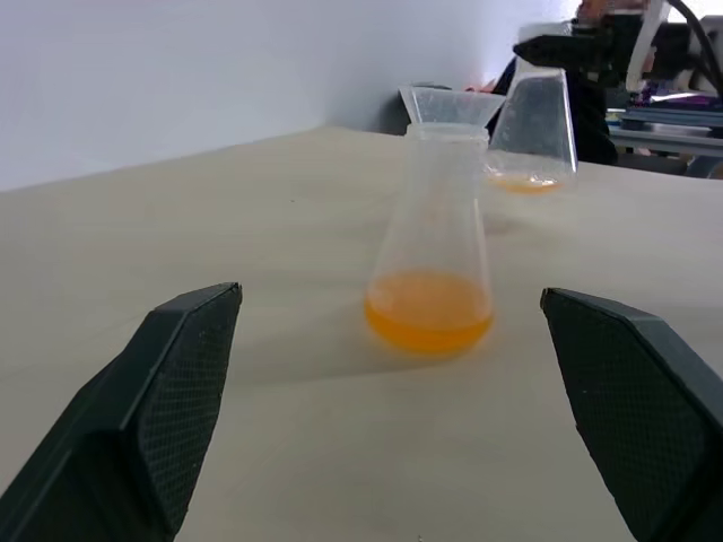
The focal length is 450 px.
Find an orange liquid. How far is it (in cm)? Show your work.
Position in the image: (408, 302)
Edge pixels: (365, 312), (490, 312)
Size in the image = 490 - 365 = 125 px
True size ~ 7.8 cm
Distance = focal length * true size / size in the image = 450 * 7.8 / 125 = 28.1 cm
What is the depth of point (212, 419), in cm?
8.3
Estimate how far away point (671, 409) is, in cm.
6.2
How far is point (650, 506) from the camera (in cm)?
6.6
